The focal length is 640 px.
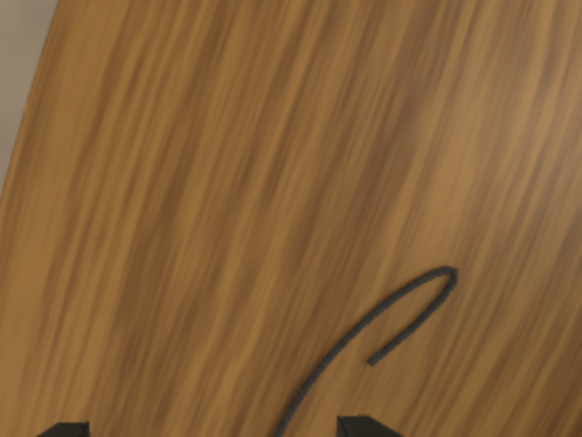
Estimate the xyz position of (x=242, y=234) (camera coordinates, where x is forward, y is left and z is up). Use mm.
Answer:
(375, 29, -9)

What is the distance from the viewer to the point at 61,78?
13.42 inches

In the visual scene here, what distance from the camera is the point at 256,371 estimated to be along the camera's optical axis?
394 millimetres

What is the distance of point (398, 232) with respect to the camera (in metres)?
0.391

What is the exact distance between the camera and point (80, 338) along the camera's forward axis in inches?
14.62

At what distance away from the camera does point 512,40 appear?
379 mm

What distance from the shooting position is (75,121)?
34.7 centimetres

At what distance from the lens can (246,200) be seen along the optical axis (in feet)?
1.220

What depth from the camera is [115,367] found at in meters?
0.379

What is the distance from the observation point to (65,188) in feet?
1.159
